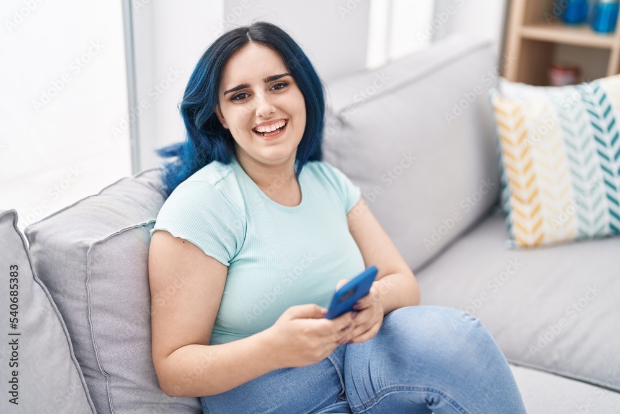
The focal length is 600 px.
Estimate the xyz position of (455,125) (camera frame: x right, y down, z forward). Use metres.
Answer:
(0.41, -0.23, 1.69)

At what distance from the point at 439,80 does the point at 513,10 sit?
1.01m

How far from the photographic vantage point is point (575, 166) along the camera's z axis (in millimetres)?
1655

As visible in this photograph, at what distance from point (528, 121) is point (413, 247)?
505mm

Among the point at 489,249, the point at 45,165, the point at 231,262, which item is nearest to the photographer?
the point at 231,262

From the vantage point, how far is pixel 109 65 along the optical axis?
138 centimetres

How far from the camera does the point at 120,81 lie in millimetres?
1426

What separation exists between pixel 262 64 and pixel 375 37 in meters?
1.40

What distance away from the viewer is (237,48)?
1.05 meters

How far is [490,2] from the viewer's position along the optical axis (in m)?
2.54

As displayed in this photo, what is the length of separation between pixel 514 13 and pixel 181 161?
187 centimetres

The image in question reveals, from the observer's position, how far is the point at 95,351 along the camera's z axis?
0.90 meters

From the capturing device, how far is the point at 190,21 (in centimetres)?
144

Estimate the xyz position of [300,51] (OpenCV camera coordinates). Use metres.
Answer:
(-0.02, -0.29, 1.11)

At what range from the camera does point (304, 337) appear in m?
0.86

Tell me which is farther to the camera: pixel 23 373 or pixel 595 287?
pixel 595 287

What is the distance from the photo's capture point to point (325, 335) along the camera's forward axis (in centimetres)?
87

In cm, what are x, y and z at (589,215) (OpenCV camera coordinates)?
(78, 2, 166)

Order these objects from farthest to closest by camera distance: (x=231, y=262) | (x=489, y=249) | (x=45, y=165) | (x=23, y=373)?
(x=489, y=249) → (x=45, y=165) → (x=231, y=262) → (x=23, y=373)

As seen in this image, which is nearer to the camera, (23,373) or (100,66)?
(23,373)

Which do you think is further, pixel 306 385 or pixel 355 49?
pixel 355 49

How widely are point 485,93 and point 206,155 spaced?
1.06 metres

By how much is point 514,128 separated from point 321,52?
1.95 feet
